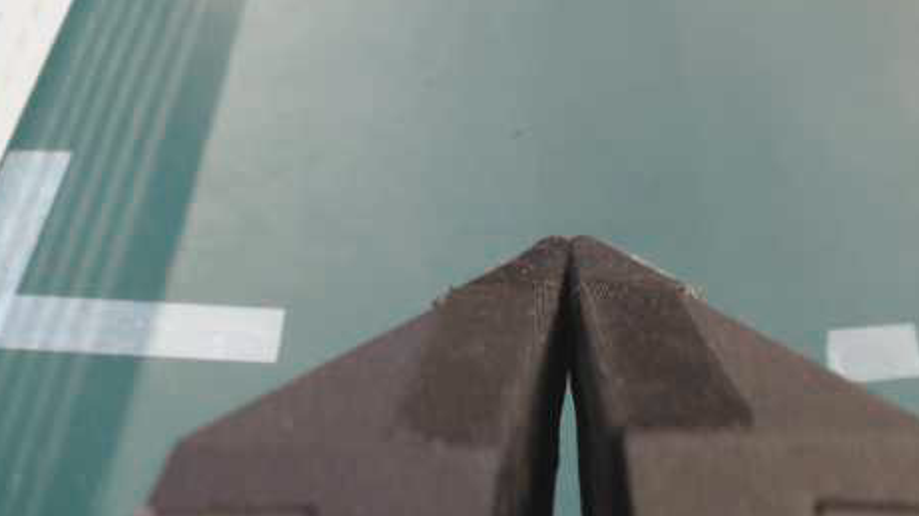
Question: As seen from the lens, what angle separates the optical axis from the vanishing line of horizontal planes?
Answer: ~47°

